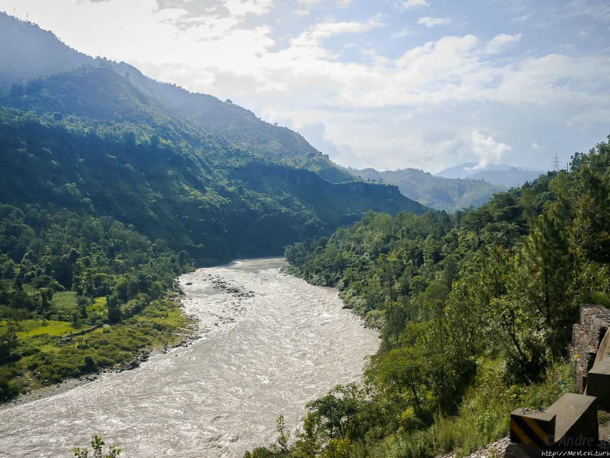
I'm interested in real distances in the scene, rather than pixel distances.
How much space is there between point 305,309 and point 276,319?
8.76 meters

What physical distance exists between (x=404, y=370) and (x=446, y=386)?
2.99 metres

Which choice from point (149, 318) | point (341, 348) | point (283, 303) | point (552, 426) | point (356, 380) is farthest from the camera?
point (283, 303)

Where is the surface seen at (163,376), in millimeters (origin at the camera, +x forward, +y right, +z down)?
(42997, -15732, 16388)

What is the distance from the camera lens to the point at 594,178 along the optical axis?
154 ft

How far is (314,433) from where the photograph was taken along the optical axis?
80.1 ft

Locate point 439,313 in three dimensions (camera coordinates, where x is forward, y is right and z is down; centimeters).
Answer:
(3826, 1300, 819)

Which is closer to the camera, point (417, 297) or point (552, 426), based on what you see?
point (552, 426)

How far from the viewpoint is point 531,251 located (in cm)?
1891

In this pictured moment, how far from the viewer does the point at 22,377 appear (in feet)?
134

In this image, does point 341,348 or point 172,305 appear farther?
point 172,305

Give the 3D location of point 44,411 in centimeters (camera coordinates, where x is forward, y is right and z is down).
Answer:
(3578, -2435, 1699)

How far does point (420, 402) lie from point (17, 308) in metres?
61.0

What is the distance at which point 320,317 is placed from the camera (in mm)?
65216

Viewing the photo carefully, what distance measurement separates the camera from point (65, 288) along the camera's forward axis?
75.4 meters

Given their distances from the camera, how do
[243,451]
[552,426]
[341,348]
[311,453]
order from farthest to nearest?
[341,348] > [243,451] > [311,453] > [552,426]

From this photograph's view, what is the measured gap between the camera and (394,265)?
75514 mm

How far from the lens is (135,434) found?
31.2m

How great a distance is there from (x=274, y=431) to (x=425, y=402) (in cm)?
1248

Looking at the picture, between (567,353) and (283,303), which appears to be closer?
(567,353)

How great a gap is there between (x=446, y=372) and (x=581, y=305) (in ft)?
27.5

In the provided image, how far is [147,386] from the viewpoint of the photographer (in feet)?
133

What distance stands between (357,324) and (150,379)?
1192 inches
